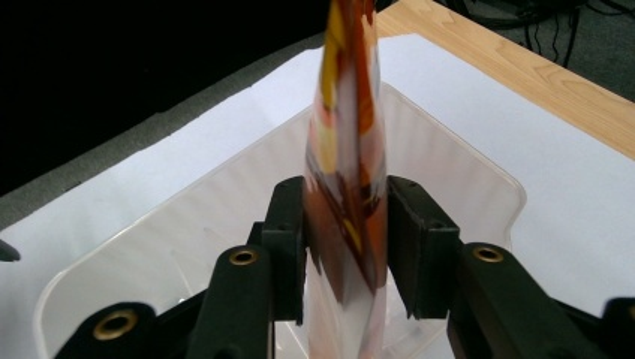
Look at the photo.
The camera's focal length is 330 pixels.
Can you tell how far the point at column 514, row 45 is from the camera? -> The camera is 354 mm from the point at column 514, row 45.
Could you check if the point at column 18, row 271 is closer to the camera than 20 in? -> Yes.
